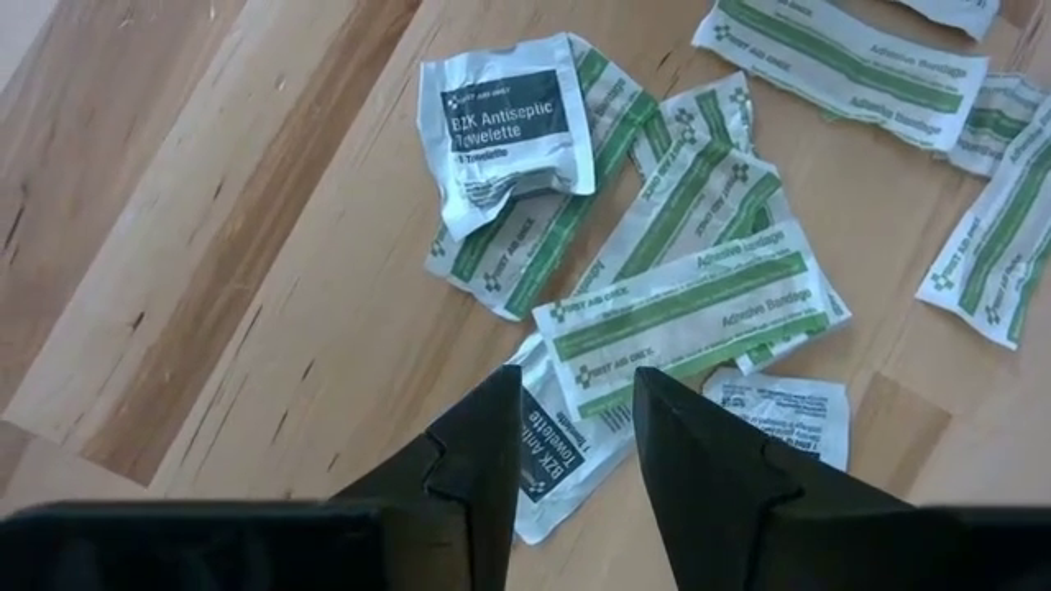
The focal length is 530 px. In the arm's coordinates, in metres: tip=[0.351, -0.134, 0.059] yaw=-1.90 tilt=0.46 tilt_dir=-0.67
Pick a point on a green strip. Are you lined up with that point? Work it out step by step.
Green strip: at (775, 270)
Where the gripper would land: (536, 378)
Gap right in the picture ≈ 0.073 m
Gap up in the picture ≈ 0.033 m
Picture right, in the arm's axes = (cos(yaw), sin(yaw)) = (cos(-1.90), sin(-1.90)) = (-0.323, -0.946)
Picture up, in the arm's axes = (-sin(yaw), cos(yaw)) = (0.946, -0.323)
Move = gap right × picture right + gap up × picture up = 0.073 × (-0.323, -0.946) + 0.033 × (0.946, -0.323) = (0.008, -0.080) m
Goal = tip + move = (0.351, -0.134) + (0.008, -0.080) = (0.359, -0.214) m
Length of the move = √(0.008² + (-0.080)²) = 0.080 m
Lined up (within 0.02 m)? 0.080 ≥ 0.02, so no
